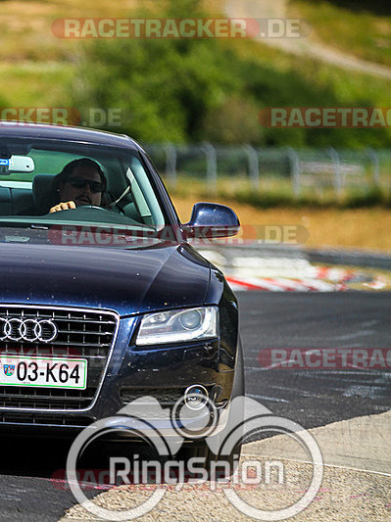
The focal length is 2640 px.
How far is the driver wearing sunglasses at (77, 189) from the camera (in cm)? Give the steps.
Edge pixels: (54, 185), (106, 185)
Physical size ≈ 27.7 cm
Apparent size = 106 − 54 = 52 px
Depth = focal length × physical size ÷ apparent size = 2640 × 27.7 ÷ 52 = 1406.3 cm
